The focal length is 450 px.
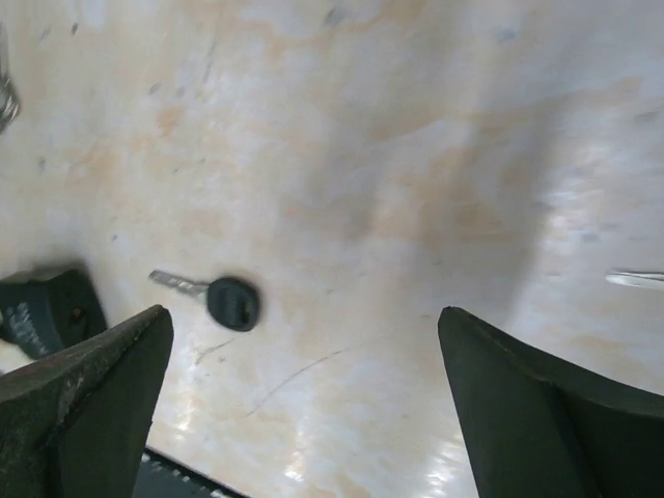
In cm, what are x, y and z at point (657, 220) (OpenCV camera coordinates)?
(11.2, -1.0, 15.6)

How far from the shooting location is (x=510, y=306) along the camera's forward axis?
0.18m

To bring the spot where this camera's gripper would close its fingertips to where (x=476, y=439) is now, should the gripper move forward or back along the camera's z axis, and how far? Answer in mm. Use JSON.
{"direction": "back", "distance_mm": 31}

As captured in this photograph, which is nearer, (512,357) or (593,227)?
(512,357)

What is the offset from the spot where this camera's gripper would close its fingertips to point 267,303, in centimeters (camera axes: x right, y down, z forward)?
(-2.4, 0.5, 6.7)

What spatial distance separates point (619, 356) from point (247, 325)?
15.9 centimetres

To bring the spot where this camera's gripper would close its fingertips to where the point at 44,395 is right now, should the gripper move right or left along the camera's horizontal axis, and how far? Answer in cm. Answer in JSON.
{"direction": "left", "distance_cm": 4.3}

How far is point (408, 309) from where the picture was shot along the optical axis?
195mm

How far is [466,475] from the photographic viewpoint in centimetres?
21.6

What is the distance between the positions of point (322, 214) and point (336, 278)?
0.098 feet

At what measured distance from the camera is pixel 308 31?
168mm

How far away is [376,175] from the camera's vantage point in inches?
7.06

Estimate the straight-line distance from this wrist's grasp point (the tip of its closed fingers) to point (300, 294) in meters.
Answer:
0.06

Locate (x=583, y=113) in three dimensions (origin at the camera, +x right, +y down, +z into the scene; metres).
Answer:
(0.084, -0.045, 0.151)

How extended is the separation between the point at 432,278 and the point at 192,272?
0.12 metres

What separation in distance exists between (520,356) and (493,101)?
0.10 m

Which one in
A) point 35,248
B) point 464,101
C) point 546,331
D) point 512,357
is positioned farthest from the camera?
point 35,248

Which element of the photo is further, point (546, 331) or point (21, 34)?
point (21, 34)

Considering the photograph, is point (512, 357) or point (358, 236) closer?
point (512, 357)

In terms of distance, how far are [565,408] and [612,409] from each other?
11 mm

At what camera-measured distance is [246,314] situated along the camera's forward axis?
0.21 m

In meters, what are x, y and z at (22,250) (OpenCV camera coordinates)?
(-0.180, 0.001, 0.254)

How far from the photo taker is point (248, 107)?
185 millimetres

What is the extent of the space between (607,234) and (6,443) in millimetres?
180

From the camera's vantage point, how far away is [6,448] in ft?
0.22

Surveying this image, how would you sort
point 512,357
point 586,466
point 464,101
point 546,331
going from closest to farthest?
point 586,466 → point 512,357 → point 464,101 → point 546,331

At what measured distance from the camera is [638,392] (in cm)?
7.9
